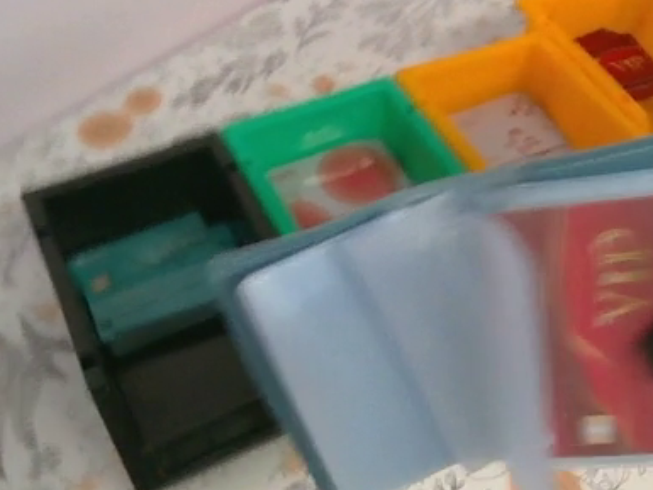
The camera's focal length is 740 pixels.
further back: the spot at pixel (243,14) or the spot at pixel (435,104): the spot at pixel (243,14)
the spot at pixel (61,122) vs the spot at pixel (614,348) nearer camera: the spot at pixel (614,348)
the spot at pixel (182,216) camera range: 48.3 cm
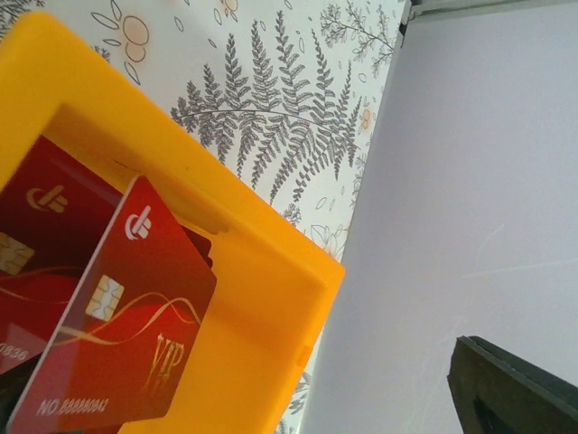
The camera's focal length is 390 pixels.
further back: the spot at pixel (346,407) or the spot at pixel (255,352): the spot at pixel (346,407)
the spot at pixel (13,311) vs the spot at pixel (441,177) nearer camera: the spot at pixel (13,311)
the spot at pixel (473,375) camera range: 8.8 cm
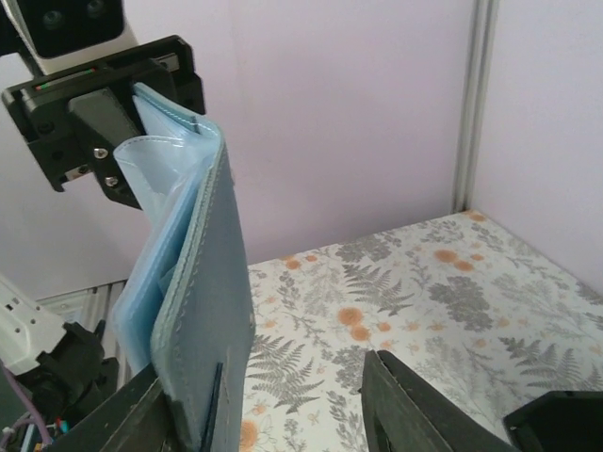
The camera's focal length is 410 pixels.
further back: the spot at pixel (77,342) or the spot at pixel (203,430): the spot at pixel (77,342)
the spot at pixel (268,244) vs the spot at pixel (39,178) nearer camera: the spot at pixel (39,178)
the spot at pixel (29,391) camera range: 43.3 cm
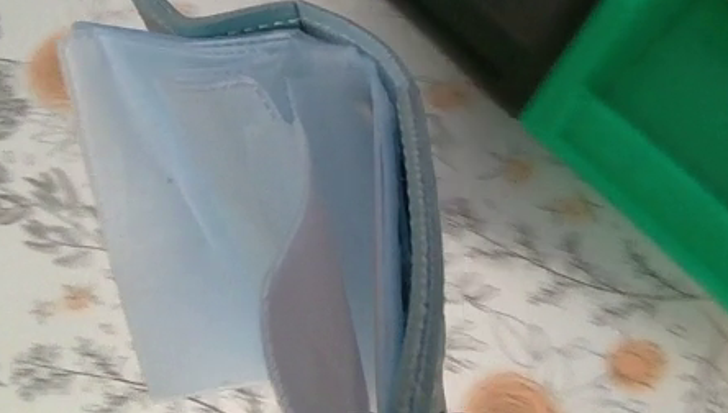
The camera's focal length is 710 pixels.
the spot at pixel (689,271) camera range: 25.2 cm
